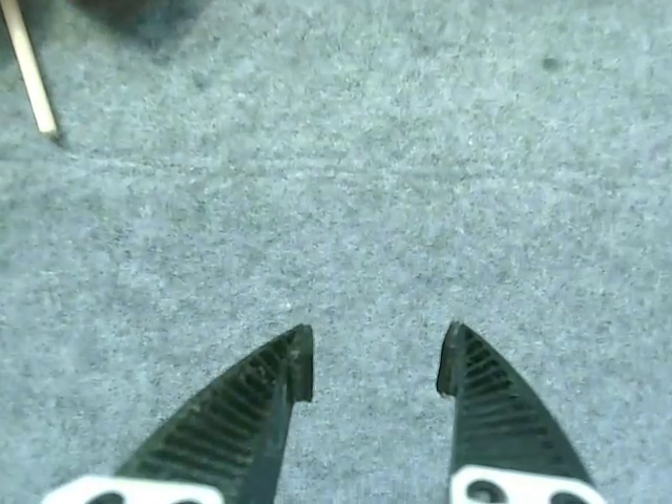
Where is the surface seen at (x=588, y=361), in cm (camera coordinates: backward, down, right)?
(-19.5, 4.4, 9.8)

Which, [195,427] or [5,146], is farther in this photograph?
[5,146]

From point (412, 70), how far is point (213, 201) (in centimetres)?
9.4

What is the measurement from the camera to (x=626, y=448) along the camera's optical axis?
0.197m

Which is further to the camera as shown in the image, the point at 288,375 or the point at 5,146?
the point at 5,146

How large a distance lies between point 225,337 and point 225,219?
4.6 cm

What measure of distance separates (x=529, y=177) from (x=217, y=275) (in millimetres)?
131

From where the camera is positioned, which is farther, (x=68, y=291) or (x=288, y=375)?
(x=68, y=291)

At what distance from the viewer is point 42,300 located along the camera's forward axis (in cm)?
18.0

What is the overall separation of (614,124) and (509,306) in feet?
0.284

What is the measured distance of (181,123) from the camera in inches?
7.20

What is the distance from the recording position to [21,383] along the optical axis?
0.179 metres

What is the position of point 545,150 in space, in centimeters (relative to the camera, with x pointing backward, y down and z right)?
(-19.3, -4.2, 8.0)

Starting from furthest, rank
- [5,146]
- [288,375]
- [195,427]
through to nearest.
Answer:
[5,146] > [288,375] > [195,427]

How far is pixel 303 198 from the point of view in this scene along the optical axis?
186 millimetres

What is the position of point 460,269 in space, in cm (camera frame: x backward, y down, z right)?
(-19.1, 0.6, 4.5)

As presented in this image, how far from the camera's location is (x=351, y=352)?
188mm

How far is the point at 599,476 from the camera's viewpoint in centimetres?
19.6

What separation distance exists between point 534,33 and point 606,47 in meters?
0.031

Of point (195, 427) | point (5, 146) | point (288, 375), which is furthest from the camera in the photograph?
point (5, 146)

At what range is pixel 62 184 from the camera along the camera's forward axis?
180mm

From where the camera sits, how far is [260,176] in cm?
18.5
